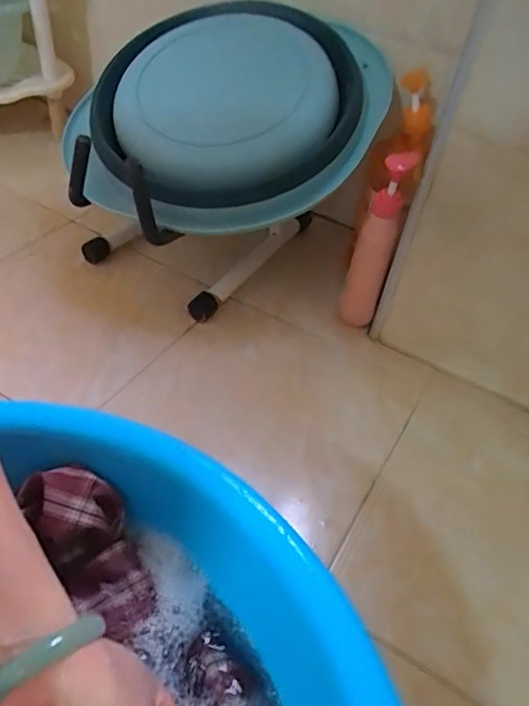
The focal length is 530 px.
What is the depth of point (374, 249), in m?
0.636
